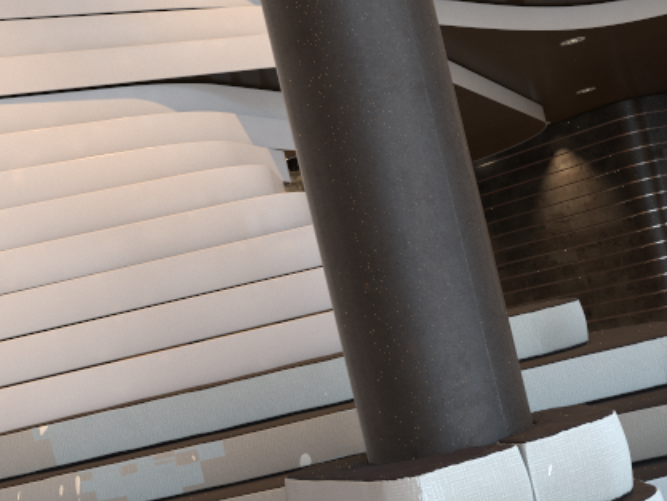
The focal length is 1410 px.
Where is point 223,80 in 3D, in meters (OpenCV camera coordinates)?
(-0.56, -0.86, 7.19)

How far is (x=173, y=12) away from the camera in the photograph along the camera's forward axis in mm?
6962

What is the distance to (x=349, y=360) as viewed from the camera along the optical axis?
3.08 metres

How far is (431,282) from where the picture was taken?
2.96 meters

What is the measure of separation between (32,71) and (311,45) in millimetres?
3642

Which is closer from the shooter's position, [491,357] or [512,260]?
[491,357]

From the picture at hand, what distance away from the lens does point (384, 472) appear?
9.29 ft

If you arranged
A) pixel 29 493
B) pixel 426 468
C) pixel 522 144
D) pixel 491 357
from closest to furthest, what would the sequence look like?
pixel 426 468 < pixel 491 357 < pixel 29 493 < pixel 522 144

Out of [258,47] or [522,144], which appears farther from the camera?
[522,144]

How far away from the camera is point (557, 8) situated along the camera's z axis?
10.2 metres

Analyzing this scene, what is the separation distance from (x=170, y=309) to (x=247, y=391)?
2.03ft

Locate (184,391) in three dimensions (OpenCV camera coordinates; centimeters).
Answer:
(-55, 52, 519)

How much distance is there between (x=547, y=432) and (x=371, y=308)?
0.45 metres

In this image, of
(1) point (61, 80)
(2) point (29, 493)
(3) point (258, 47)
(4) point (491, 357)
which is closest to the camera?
(4) point (491, 357)

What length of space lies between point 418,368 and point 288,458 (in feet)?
6.62

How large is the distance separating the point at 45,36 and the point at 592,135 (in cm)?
1049

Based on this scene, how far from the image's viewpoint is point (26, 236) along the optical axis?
585cm

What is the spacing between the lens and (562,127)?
53.9 feet

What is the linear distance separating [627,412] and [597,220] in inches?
474

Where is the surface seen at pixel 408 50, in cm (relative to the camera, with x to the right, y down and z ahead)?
(16, -42, 301)

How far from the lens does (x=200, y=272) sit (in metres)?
5.67

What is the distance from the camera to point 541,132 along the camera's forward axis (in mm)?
16715

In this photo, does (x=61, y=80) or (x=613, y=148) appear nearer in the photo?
(x=61, y=80)
